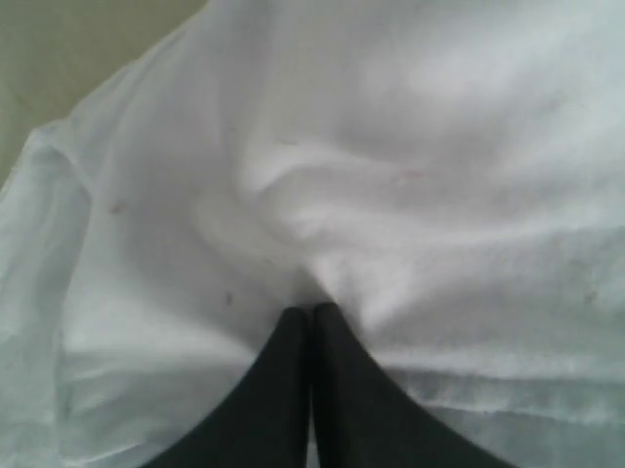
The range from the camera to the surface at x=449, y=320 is 11.1 centimetres.
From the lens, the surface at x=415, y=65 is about 11.1 centimetres away.
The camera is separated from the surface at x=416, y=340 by 11.2 centimetres.
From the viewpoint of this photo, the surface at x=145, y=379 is 13.2 centimetres away.
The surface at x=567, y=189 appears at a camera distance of 10.6 centimetres.
